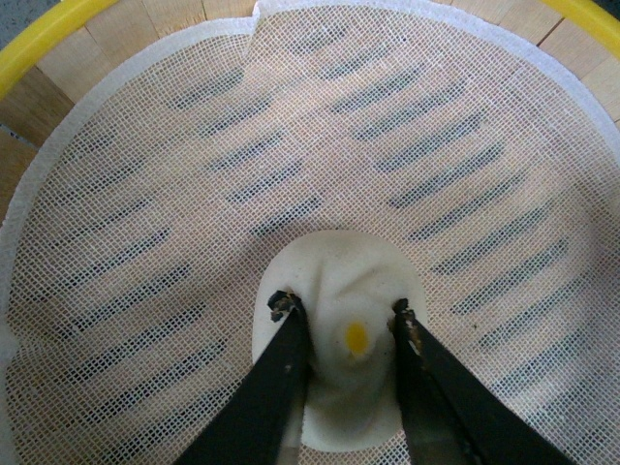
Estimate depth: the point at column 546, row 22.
118 mm
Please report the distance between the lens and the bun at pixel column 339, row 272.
88 mm
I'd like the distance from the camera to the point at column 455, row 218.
133 mm
